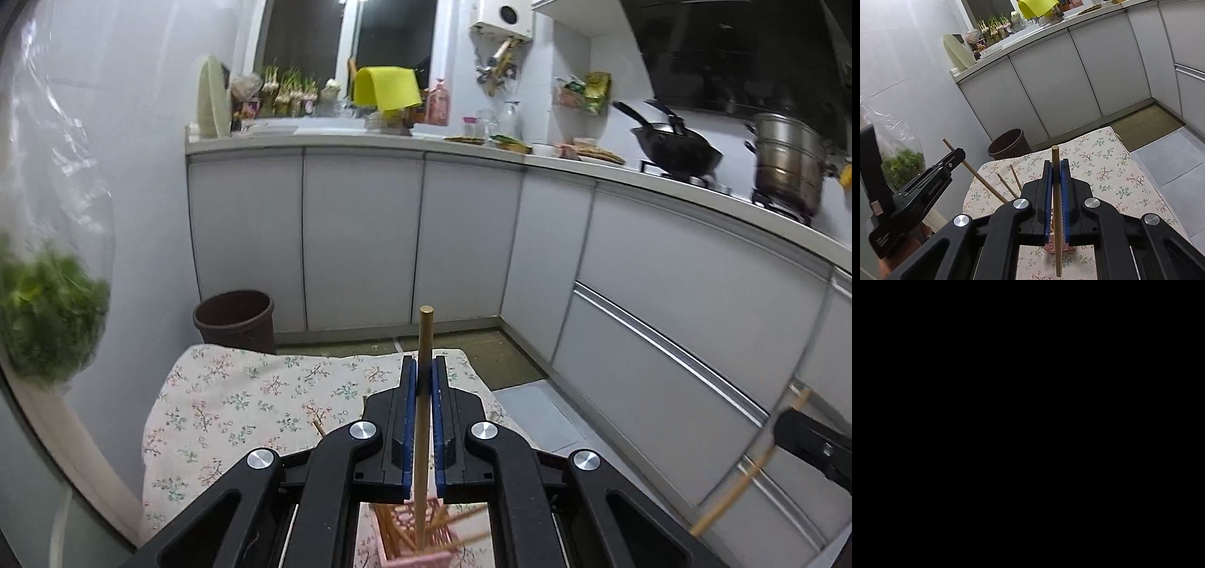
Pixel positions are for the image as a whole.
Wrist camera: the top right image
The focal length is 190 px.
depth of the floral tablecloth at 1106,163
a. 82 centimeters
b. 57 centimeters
b. 57 centimeters
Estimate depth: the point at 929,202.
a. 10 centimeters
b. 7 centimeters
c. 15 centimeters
c. 15 centimeters
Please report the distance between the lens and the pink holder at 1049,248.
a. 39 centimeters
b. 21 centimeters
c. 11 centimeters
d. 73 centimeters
a. 39 centimeters
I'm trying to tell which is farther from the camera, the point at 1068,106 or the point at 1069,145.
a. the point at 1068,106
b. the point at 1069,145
a. the point at 1068,106
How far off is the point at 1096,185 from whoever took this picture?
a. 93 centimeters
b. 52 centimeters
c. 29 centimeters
b. 52 centimeters
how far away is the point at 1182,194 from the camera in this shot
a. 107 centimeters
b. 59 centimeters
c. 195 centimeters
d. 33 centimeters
b. 59 centimeters
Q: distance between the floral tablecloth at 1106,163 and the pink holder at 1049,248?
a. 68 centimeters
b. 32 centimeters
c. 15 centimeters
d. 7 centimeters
b. 32 centimeters
